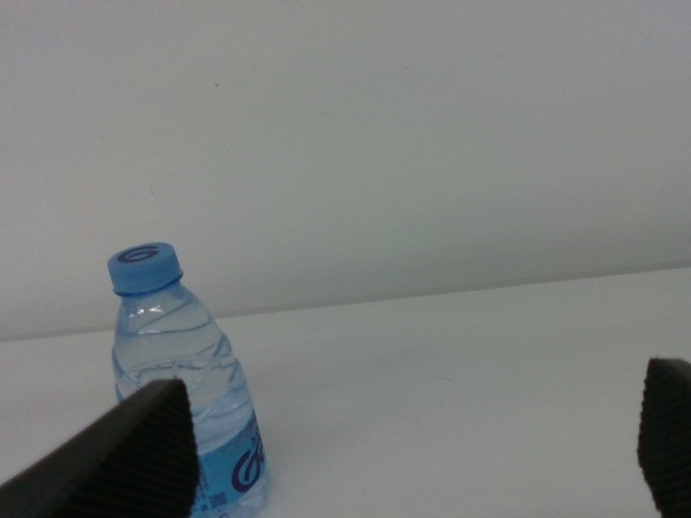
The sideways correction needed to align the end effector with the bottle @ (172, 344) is 4.6 in left.
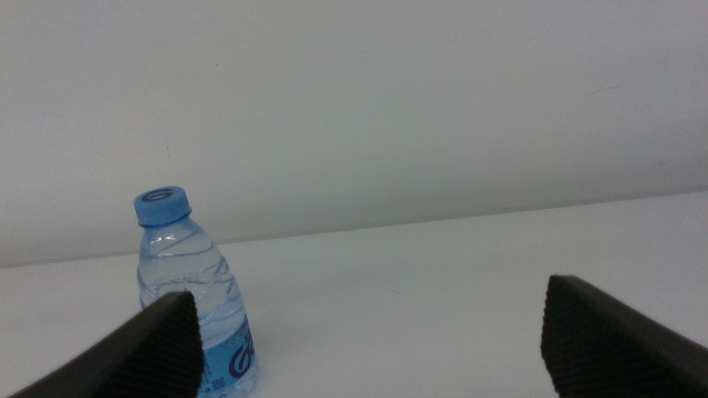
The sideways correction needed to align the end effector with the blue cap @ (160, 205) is 5.2 in left.
